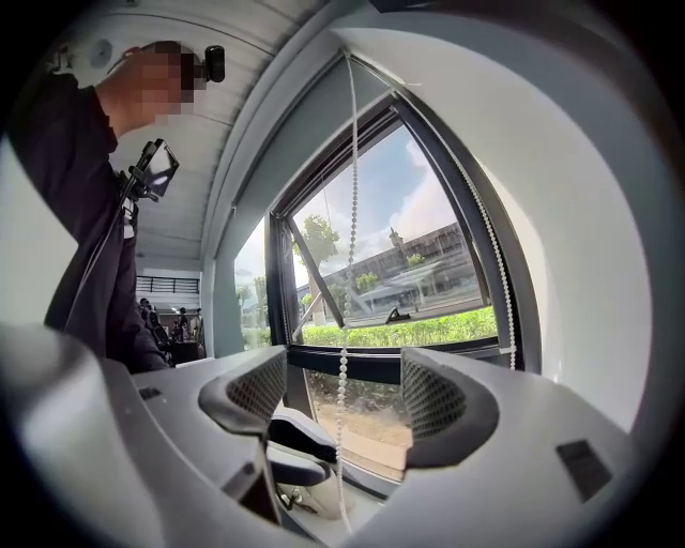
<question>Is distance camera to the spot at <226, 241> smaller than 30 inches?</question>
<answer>Nope</answer>
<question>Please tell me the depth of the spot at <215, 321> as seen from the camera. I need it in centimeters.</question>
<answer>228.5 centimeters</answer>
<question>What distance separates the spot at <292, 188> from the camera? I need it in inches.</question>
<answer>29.6 inches</answer>
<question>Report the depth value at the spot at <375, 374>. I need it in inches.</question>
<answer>15.8 inches</answer>
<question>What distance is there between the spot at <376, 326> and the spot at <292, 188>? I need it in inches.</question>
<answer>32.3 inches</answer>
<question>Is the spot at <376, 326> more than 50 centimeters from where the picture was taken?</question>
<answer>Yep</answer>
